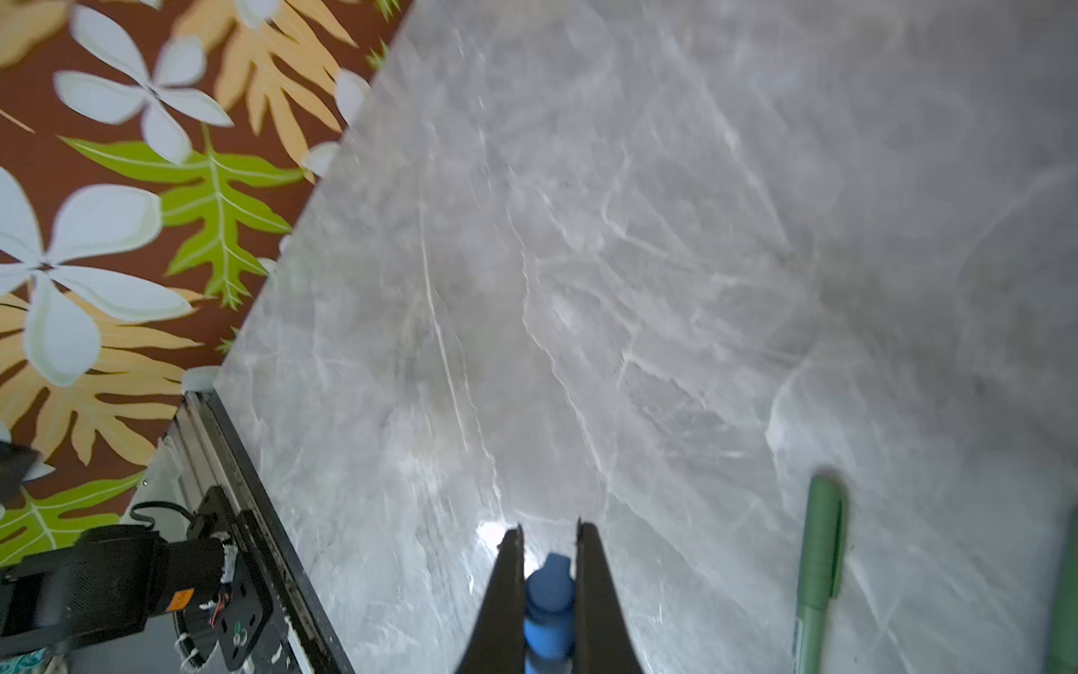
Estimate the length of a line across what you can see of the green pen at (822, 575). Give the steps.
Actual size ≈ 2.0 cm
Edges: (798, 573), (840, 577)
Apparent size = √((840 − 798)² + (577 − 573)²) = 42 px
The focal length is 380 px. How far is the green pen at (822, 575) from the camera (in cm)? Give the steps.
Depth = focal length × actual size / apparent size = 380 × 2.0 / 42 = 18.1 cm
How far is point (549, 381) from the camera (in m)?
0.299
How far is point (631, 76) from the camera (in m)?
0.336
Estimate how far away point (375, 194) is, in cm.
49.0
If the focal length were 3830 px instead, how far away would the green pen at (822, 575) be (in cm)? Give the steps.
Depth = focal length × actual size / apparent size = 3830 × 2.0 / 42 = 182.4 cm
